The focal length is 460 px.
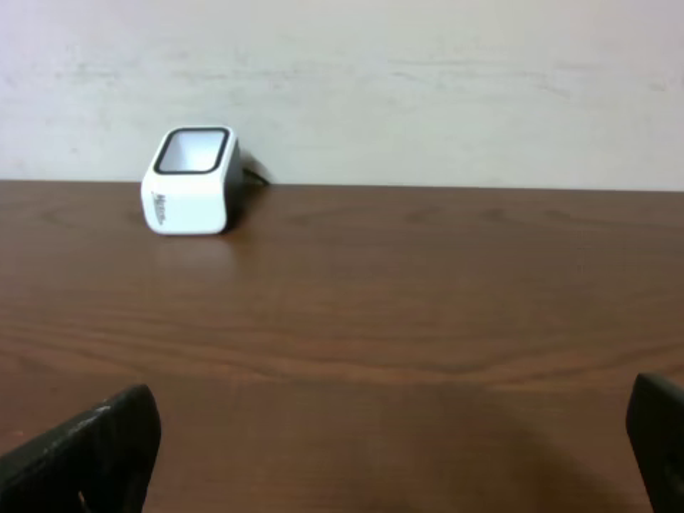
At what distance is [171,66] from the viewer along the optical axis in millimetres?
576

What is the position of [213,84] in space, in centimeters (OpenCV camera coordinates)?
(-15.6, -21.0, 57.9)

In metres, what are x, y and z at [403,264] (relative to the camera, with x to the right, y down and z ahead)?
(0.061, 0.008, 0.446)

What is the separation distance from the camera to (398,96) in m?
0.552

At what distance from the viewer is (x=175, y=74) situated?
1.905 feet

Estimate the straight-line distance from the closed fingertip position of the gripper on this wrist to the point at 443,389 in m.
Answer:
0.231

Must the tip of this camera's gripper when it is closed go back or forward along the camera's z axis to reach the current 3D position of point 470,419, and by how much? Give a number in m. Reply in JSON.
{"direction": "forward", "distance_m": 0.192}

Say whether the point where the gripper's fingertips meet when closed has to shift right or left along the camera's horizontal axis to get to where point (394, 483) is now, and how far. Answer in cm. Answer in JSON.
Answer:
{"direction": "right", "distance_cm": 2.1}

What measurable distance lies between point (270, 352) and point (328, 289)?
0.286 feet

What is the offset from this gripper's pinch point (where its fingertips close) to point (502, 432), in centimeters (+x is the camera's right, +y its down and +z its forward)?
(9.1, 7.5, 18.3)

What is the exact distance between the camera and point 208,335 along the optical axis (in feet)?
1.233

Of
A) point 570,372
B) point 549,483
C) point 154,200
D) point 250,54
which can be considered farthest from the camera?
point 250,54

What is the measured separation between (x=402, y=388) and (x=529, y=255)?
0.215 m

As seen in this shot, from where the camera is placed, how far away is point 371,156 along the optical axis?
1.953 ft

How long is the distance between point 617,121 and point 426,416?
448 mm

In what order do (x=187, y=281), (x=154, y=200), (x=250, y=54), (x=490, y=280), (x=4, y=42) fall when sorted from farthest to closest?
(x=4, y=42) → (x=250, y=54) → (x=154, y=200) → (x=187, y=281) → (x=490, y=280)

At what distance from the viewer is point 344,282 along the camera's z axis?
425mm

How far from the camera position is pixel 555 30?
1.602 ft

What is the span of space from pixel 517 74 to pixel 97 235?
508 millimetres

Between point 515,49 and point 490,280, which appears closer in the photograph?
point 490,280

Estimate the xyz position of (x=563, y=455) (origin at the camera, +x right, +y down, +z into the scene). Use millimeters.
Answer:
(130, 117, 260)

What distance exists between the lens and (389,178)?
60.8 centimetres

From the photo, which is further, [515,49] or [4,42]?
[4,42]

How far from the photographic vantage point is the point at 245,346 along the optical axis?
363mm

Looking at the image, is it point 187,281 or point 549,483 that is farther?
point 187,281

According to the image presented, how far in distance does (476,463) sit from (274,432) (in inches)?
4.89

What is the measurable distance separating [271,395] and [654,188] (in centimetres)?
54.0
